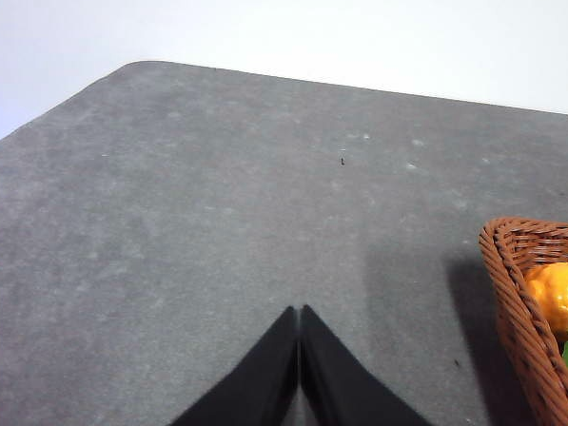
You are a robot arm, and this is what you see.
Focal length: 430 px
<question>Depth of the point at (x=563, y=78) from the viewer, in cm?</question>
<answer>67.1 centimetres</answer>
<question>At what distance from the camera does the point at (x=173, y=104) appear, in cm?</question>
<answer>58.4 centimetres</answer>
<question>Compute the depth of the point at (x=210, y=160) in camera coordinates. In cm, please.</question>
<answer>45.5 centimetres</answer>
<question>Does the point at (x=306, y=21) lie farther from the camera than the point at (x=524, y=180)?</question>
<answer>Yep</answer>
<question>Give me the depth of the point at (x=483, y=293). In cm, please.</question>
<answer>31.8 centimetres</answer>
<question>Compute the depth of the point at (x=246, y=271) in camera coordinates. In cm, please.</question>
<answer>31.7 centimetres</answer>
